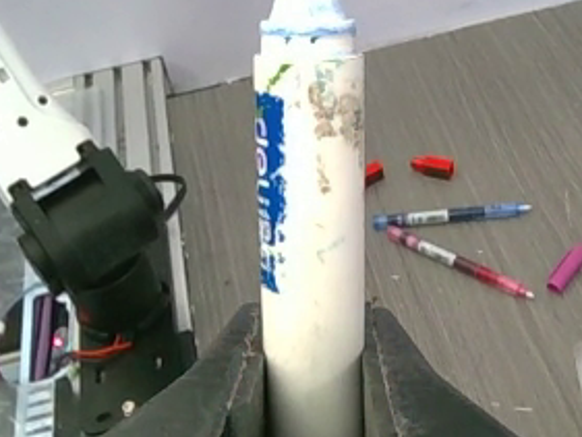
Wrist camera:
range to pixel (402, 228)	24.4 inches
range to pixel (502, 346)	21.2 inches
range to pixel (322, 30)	4.0 inches
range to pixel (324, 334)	4.4 inches
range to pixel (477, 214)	24.1 inches
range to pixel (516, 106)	27.3 inches
